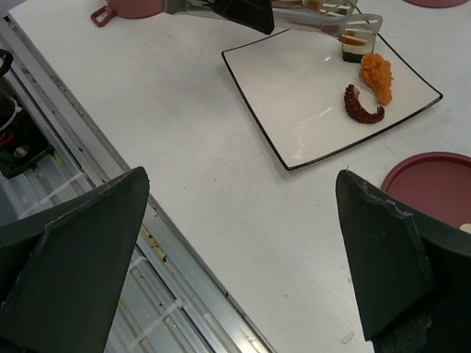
The forward offset of the red disc lid located at (x=453, y=187) from the gripper's fingertips along the gripper's axis is 12.6 cm.
The square plate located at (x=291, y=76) is at a depth of 49.7 cm.
Horizontally, the square plate is offset from the gripper to the right.
